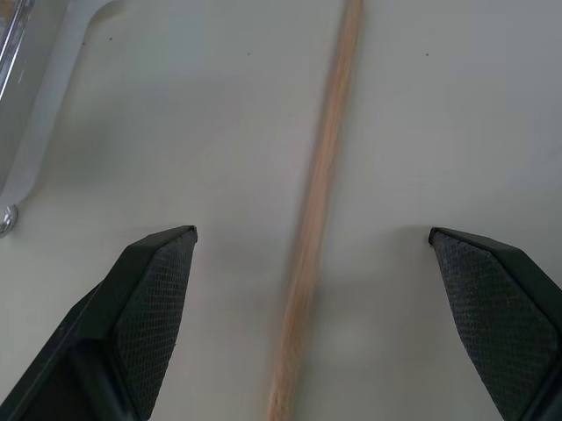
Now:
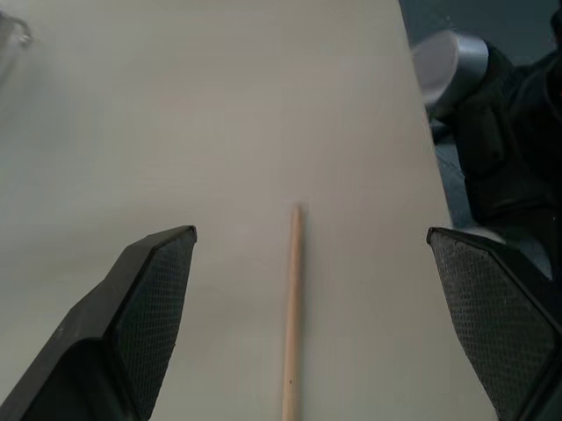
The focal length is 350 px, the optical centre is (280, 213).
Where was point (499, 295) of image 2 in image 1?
on the gripper
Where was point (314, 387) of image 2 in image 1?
out of view
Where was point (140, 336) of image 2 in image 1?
on the gripper
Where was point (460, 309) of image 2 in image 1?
on the gripper
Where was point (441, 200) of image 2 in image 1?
out of view
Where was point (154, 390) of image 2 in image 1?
on the gripper
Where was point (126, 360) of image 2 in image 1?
on the gripper
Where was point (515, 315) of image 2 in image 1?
on the gripper
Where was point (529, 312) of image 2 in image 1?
on the gripper
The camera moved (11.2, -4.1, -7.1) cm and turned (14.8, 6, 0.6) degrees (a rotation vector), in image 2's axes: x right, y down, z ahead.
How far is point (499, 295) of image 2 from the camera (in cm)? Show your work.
Same point in image 1: it moves with the camera, so can't triangulate
Depth ~ 7.1 cm
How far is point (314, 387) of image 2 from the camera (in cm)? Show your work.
Same point in image 1: out of view, so can't triangulate
Depth ~ 16.3 cm
